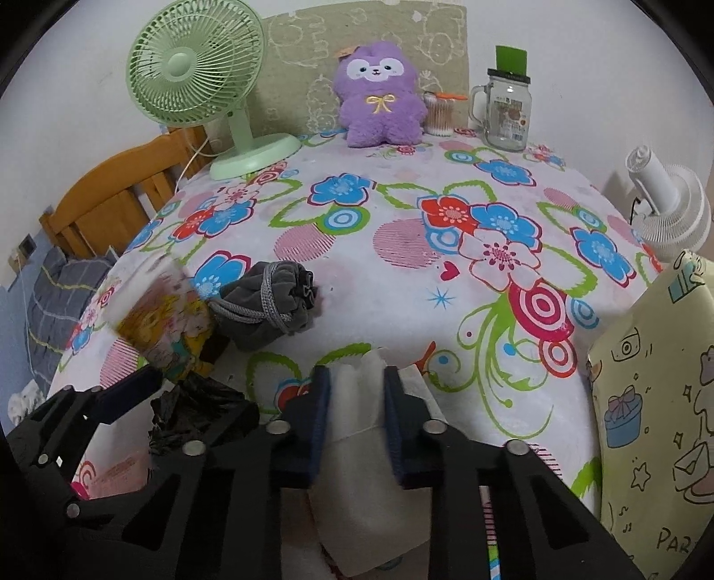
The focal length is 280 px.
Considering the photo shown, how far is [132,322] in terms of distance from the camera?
0.323ft

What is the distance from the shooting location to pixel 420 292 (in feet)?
0.579

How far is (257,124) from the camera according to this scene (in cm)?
45.6

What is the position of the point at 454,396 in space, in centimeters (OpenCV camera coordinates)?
(5.1, 4.7, 13.0)

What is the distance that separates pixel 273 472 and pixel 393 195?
10.28 inches

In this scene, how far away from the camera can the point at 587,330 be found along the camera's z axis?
0.138 meters

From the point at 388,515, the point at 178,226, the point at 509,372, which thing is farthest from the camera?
the point at 178,226

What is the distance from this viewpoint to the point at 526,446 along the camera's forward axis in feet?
0.203

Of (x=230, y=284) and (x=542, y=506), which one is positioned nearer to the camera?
(x=542, y=506)

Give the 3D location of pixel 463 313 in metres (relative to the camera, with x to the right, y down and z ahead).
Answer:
(0.068, 0.005, 0.161)

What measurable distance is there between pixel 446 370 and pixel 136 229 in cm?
88.8

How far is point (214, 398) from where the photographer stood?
11.9cm

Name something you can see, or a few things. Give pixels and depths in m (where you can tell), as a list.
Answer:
- white fan [670, 210]
- swab tub [440, 114]: 0.367 m
- cream cartoon-printed bag [656, 424]
- white tissue [357, 388]: 0.113 m

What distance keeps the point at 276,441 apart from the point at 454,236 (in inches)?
7.82

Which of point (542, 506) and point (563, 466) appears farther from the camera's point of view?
point (563, 466)

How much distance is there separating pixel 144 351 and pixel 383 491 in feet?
0.420

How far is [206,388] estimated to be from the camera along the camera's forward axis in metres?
0.120

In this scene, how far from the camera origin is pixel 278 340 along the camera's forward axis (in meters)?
0.165
